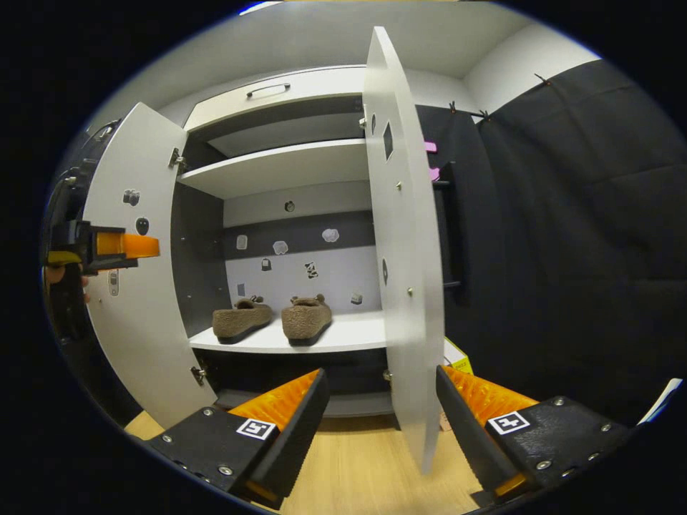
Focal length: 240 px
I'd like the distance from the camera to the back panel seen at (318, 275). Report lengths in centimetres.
71.0 cm
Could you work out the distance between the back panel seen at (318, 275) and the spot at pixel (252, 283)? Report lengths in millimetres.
232 mm
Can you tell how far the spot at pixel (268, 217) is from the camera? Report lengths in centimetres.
71.9 cm
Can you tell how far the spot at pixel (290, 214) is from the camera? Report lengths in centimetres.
71.4 cm
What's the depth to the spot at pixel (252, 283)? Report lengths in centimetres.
72.6 cm
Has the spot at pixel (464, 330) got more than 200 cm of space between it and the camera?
No
